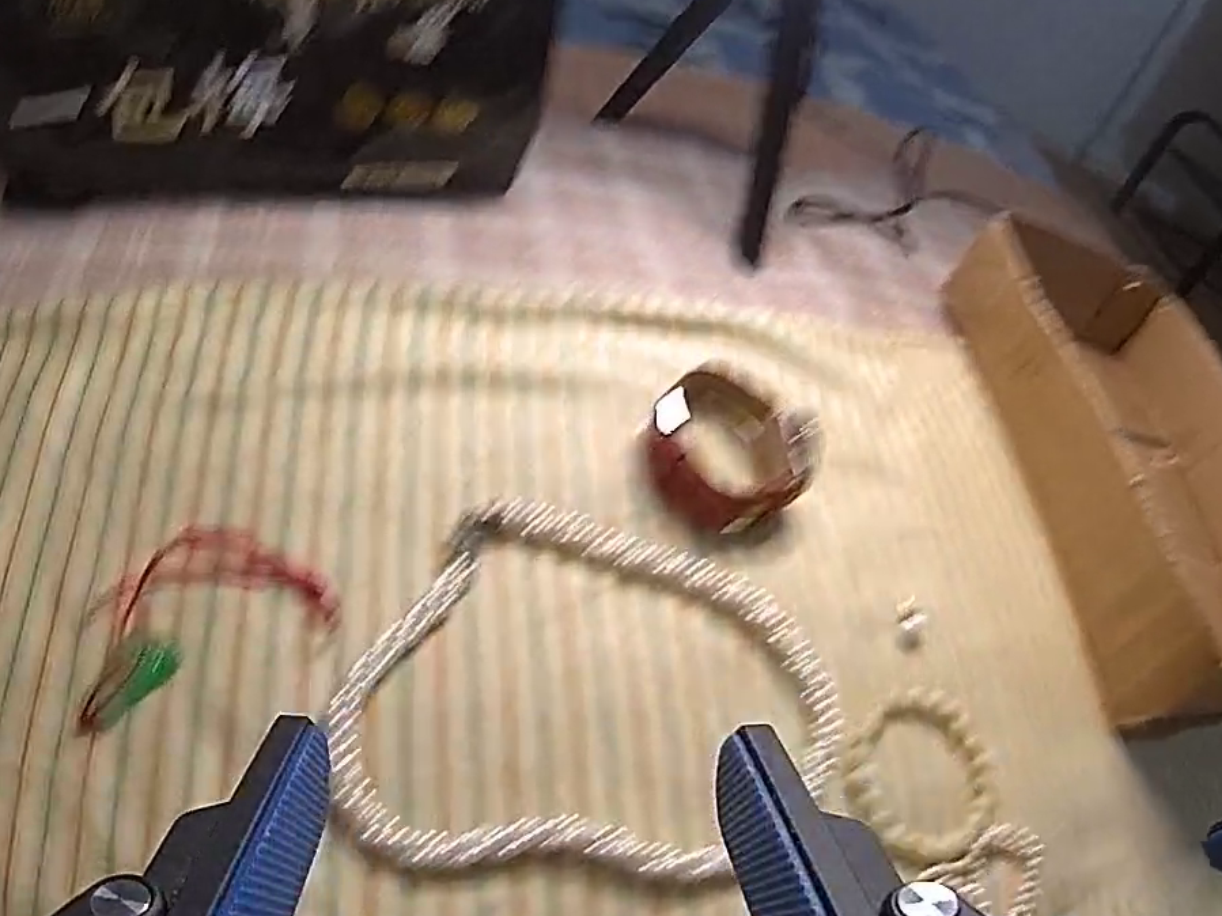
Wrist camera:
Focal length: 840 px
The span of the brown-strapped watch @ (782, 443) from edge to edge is 5.7 cm.
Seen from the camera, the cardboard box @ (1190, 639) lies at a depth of 23.0 cm.
